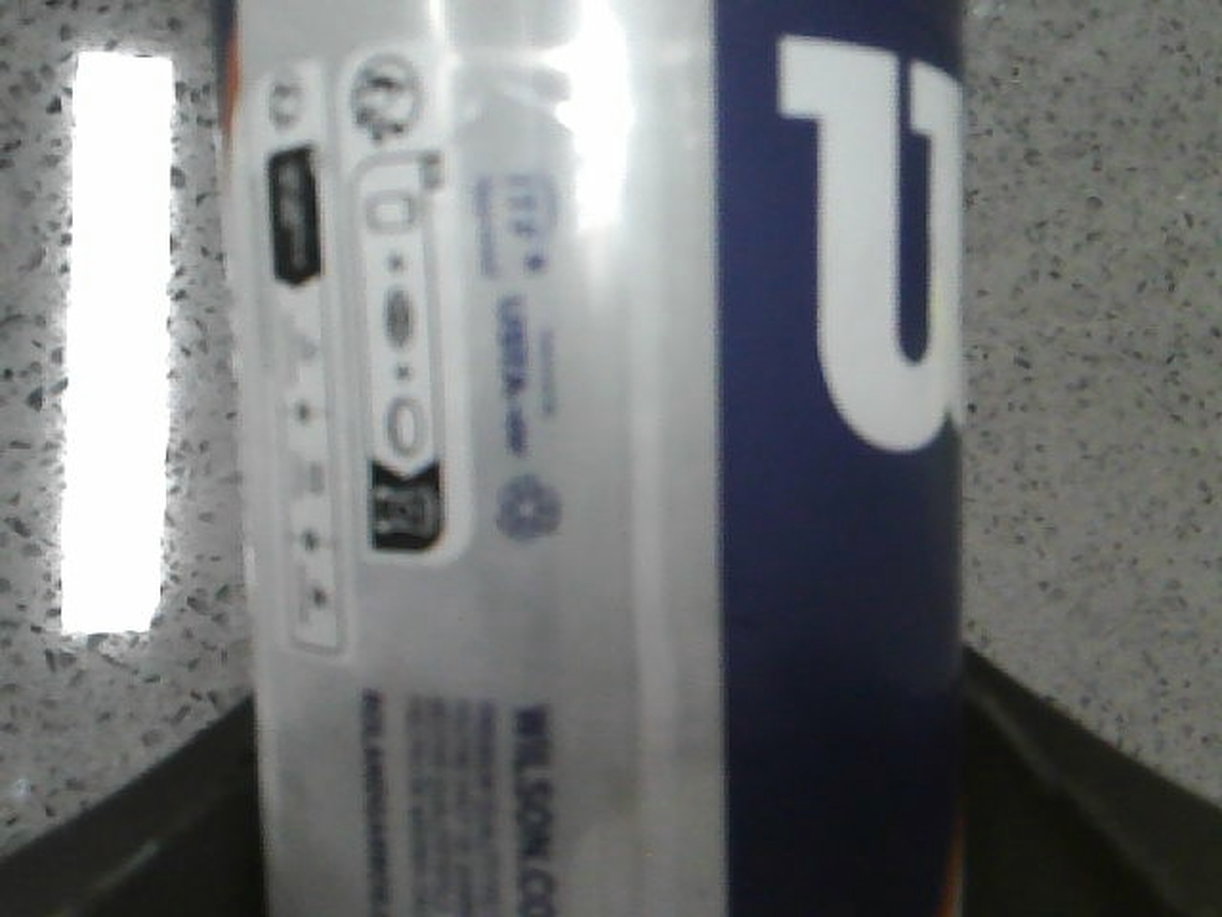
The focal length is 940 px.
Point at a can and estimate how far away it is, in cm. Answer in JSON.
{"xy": [594, 461], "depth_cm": 6.5}
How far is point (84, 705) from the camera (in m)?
0.139
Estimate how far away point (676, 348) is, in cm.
6.6
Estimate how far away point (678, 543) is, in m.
0.067
